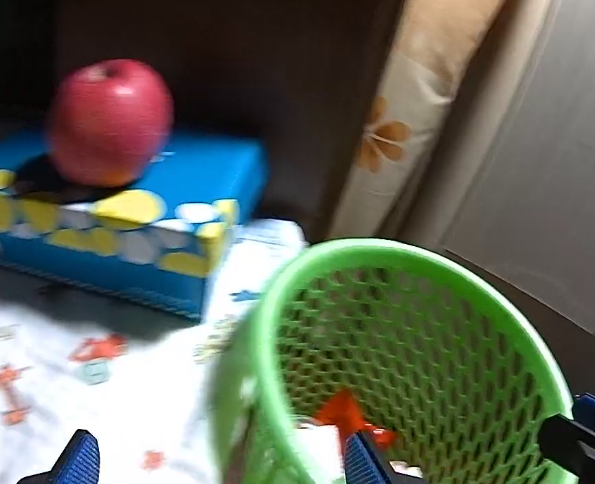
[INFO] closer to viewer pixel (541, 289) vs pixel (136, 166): Pixel (136, 166).
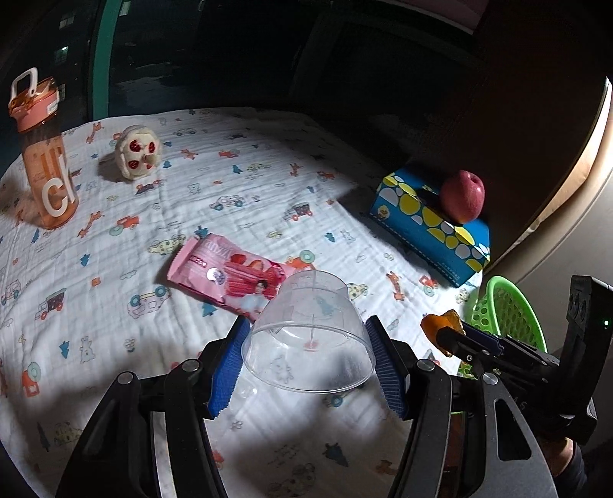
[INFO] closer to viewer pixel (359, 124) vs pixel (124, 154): Pixel (124, 154).
